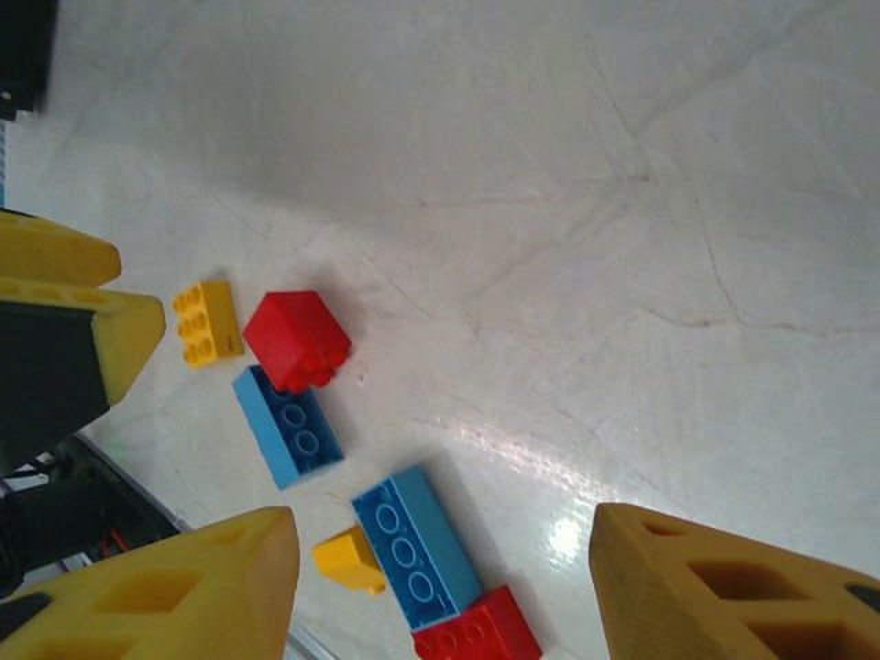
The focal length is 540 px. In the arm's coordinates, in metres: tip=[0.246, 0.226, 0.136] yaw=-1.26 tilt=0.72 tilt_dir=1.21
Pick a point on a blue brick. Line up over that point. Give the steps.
Blue brick: pixel (414, 543)
Where the gripper would land: (635, 415)
Error right in the image ≈ -0.089 m
Error up in the image ≈ -0.063 m
Image right, in the arm's axes = (cos(yaw), sin(yaw)) = (cos(-1.26), sin(-1.26)) = (0.306, -0.952)
Image up, in the arm's axes = (-sin(yaw), cos(yaw)) = (0.952, 0.306)
Move = error right × image right + error up × image up = -0.089 × (0.306, -0.952) + (-0.063) × (0.952, 0.306) = (-0.087, 0.065) m
Target = tip + move = (0.246, 0.226) + (-0.087, 0.065) = (0.159, 0.291) m
Length of the move = √((-0.087)² + 0.065²) = 0.109 m
Lined up already (within 0.02 m)? 0.109 ≥ 0.02, so no
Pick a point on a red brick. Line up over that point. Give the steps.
Red brick: pixel (475, 629)
Where the gripper would land: (635, 415)
Error right in the image ≈ -0.060 m
Error up in the image ≈ -0.092 m
Image right, in the arm's axes = (cos(yaw), sin(yaw)) = (cos(-1.26), sin(-1.26)) = (0.306, -0.952)
Image up, in the arm's axes = (-sin(yaw), cos(yaw)) = (0.952, 0.306)
Move = error right × image right + error up × image up = -0.060 × (0.306, -0.952) + (-0.092) × (0.952, 0.306) = (-0.106, 0.029) m
Target = tip + move = (0.246, 0.226) + (-0.106, 0.029) = (0.140, 0.255) m
Length of the move = √((-0.106)² + 0.029²) = 0.110 m
Lined up already (within 0.02 m)? 0.110 ≥ 0.02, so no
